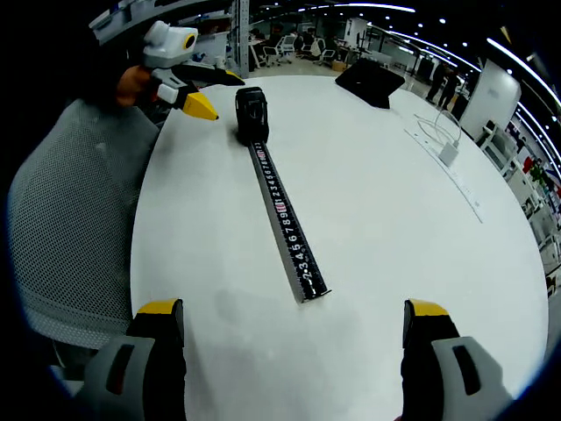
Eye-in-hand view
Prompt: Give the depth of the spot at (278,271) relative to the camera. In cm, please. Leave out the unit.
Response: 17.6

Prompt: Give the depth of the spot at (347,306) relative to the camera. In cm, please. Leave out the unit.
Response: 15.8

Prompt: Give the depth of the spot at (263,215) relative to the camera. In cm, please. Leave out the unit.
Response: 21.1

Prompt: Give the depth of the spot at (411,170) relative to the camera. In cm, please. Leave out the unit.
Response: 28.1

Prompt: Give the depth of the spot at (398,147) relative to the camera. In cm, please. Leave out the unit.
Response: 31.8

